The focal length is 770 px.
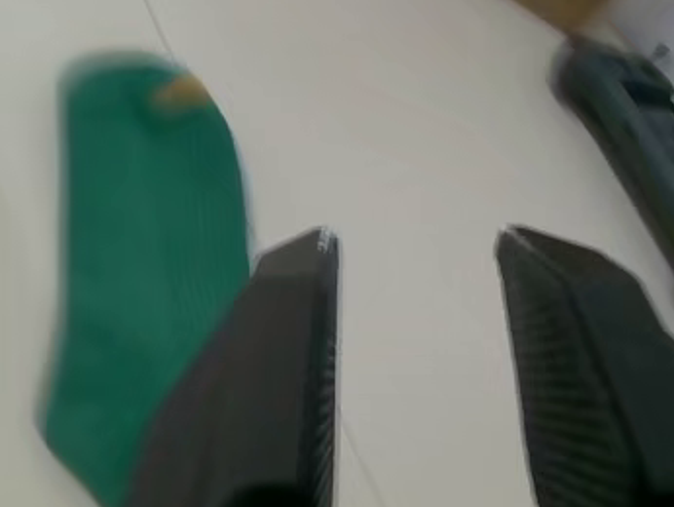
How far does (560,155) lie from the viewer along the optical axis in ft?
1.700

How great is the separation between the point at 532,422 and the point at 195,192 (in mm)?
280

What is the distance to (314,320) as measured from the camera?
7.3 cm

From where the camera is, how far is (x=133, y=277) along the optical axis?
315 millimetres

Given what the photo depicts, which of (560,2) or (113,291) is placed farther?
(560,2)

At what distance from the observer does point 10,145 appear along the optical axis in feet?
1.077

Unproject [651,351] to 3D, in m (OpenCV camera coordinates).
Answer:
(0.028, 0.009, 0.069)

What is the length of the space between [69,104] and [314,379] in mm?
299

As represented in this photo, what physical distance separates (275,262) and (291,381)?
0.023 meters

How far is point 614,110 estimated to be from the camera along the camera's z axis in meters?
0.530

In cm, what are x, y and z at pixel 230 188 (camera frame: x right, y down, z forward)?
(-5.0, -3.1, 35.7)

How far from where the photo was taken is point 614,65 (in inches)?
21.44

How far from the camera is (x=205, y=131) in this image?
361 mm

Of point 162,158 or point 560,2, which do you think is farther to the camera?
point 560,2

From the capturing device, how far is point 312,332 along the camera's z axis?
0.071 m

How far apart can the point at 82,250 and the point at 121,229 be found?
0.062 feet

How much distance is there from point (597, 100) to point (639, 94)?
3.4 cm

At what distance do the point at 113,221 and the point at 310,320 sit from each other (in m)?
0.269

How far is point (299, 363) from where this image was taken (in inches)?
2.64

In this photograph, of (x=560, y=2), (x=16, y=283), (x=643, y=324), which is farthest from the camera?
(x=560, y=2)

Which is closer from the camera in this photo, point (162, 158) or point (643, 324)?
point (643, 324)

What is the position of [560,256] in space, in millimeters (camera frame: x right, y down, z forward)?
(25, 0, 84)

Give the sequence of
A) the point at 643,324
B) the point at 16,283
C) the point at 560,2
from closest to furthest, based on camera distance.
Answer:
1. the point at 643,324
2. the point at 16,283
3. the point at 560,2
